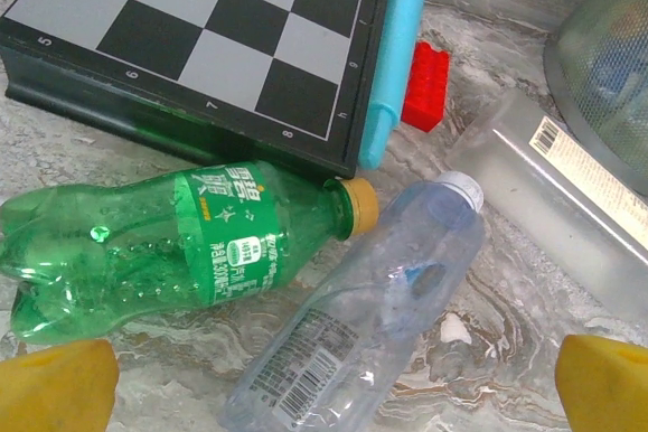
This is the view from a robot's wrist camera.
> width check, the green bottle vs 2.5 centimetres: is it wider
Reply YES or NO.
YES
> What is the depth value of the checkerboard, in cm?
Around 24.2 centimetres
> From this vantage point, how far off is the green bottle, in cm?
Around 16.8 centimetres
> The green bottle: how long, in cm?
Around 15.6 centimetres
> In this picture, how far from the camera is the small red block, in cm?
Around 30.6 centimetres
